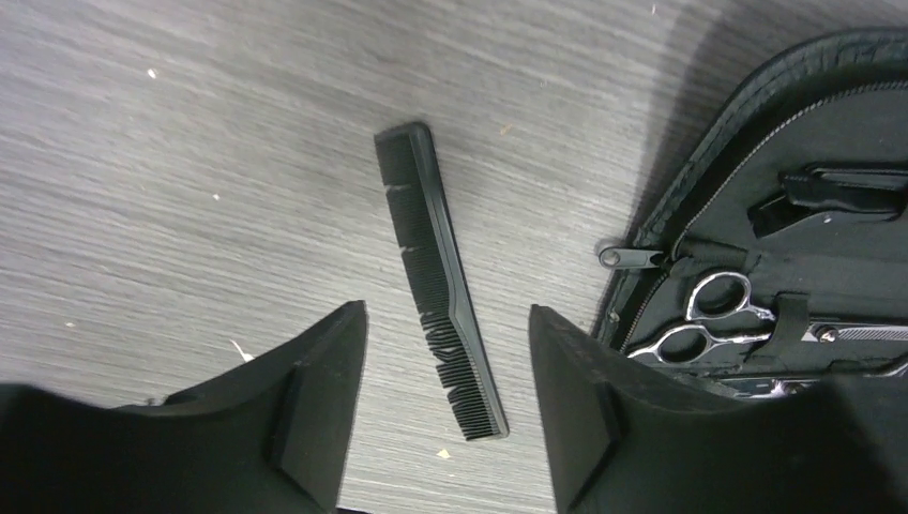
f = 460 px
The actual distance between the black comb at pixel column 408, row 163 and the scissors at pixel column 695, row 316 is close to 141 mm.
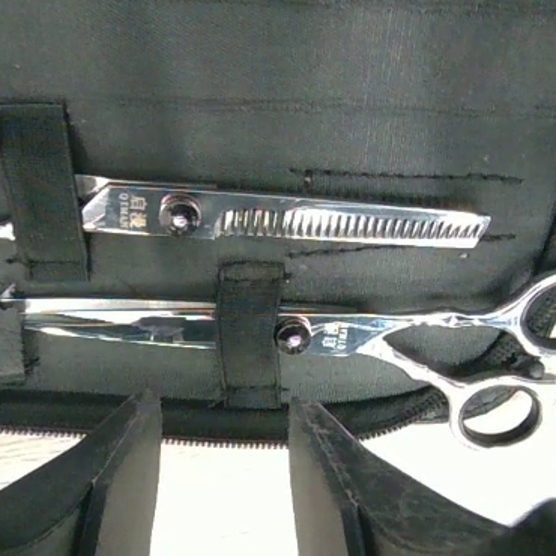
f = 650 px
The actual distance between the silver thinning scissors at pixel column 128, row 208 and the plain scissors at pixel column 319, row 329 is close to 57 mm.
